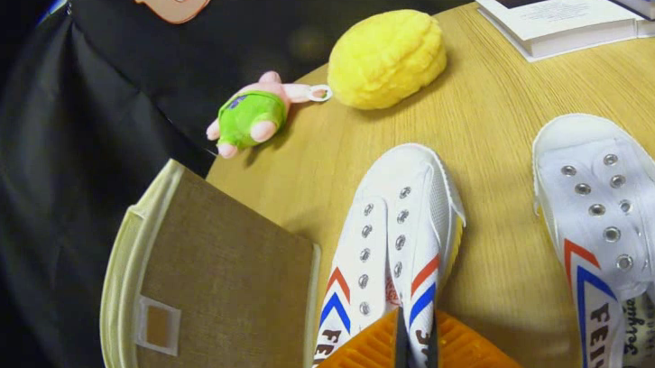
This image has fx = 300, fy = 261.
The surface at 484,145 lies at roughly 0.241 m from the camera.
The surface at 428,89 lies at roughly 0.346 m from the camera.
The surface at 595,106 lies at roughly 0.176 m from the camera.
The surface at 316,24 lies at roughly 0.655 m from the camera.
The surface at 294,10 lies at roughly 0.628 m from the camera.
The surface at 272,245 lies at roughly 0.254 m from the camera.
